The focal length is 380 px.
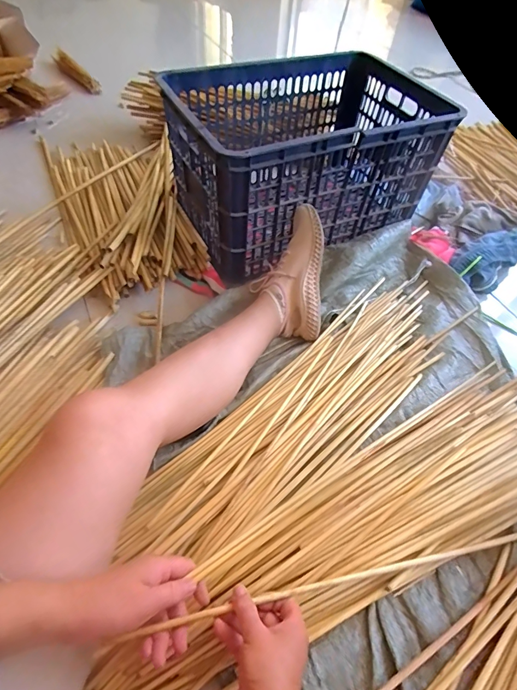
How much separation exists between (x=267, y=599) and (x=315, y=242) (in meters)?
0.515

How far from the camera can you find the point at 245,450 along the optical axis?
541 millimetres

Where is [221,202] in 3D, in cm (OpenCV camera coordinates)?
(-6.2, -23.8, 62.9)

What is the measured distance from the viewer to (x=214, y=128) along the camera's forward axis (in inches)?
33.25

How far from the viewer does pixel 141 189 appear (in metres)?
0.889

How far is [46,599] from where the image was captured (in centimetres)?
33.2

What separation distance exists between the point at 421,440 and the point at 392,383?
102 mm

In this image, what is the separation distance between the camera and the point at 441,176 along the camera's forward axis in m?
1.090

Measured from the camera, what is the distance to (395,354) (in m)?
0.649

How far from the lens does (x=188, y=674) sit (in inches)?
16.27

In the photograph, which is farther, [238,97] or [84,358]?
[238,97]

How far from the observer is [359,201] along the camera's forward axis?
0.741 meters

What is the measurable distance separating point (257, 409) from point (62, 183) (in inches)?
32.05

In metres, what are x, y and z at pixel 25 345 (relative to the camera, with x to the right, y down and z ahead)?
(-0.395, 0.001, 0.647)

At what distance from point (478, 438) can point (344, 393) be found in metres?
0.203

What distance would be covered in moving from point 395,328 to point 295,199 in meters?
0.296

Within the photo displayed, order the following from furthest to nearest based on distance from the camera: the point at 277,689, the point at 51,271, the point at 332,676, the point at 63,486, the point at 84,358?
the point at 51,271 → the point at 84,358 → the point at 332,676 → the point at 63,486 → the point at 277,689

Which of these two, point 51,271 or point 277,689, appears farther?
point 51,271

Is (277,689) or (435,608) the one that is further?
(435,608)

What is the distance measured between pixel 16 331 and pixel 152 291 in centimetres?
24.2

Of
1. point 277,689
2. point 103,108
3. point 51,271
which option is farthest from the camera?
point 103,108

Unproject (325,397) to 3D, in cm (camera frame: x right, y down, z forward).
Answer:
(10.5, 8.2, 58.9)

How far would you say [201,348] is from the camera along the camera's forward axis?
560mm
